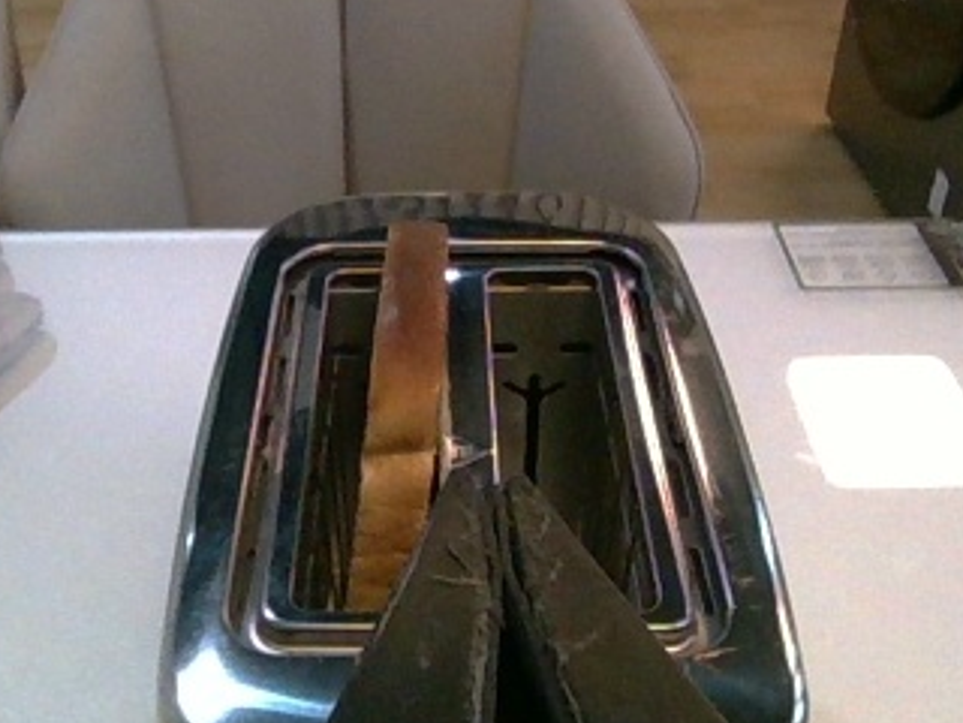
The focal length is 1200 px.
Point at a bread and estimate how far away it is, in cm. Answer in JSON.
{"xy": [395, 399], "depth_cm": 31.6}
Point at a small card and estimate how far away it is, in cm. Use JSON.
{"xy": [892, 257], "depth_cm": 73.4}
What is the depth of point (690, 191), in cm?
83.8
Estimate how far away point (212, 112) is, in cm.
90.2
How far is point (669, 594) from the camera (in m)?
0.29
